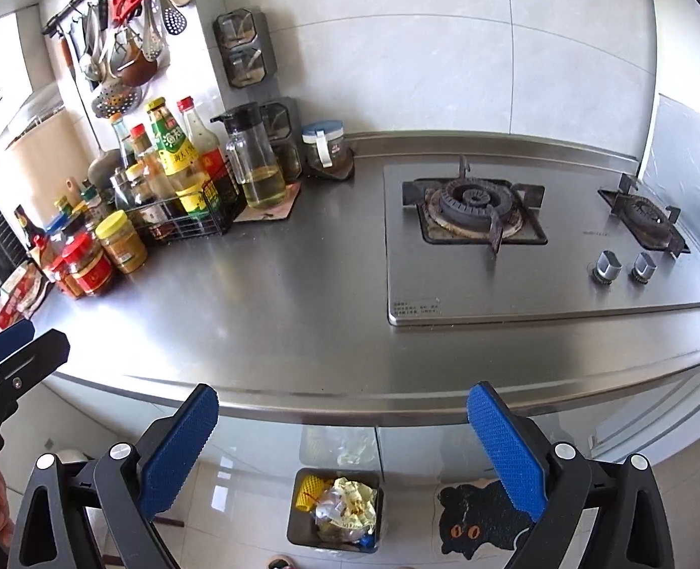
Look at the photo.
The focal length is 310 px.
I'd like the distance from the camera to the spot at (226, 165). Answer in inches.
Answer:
approximately 20.8 in
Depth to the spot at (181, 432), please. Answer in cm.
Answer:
approximately 7.6 cm
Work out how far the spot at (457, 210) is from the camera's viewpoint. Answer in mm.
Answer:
approximately 427 mm
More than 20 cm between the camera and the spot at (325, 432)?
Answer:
yes
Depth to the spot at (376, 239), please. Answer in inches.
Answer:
approximately 17.6 in
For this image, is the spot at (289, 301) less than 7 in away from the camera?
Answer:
no
